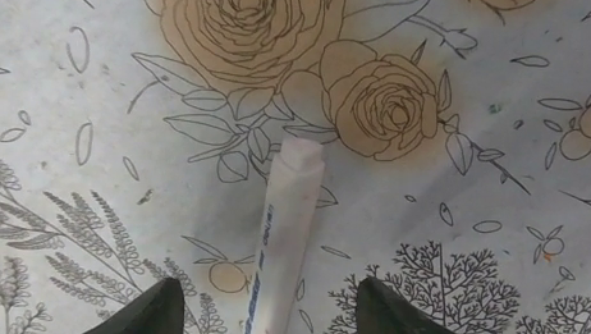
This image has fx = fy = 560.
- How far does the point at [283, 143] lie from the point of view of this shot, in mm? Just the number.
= 144
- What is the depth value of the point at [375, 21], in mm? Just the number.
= 131
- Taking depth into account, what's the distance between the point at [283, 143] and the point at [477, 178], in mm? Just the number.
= 52
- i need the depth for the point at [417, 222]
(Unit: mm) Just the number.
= 153
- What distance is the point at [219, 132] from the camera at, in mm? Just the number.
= 143
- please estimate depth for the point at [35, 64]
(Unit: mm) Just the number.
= 137
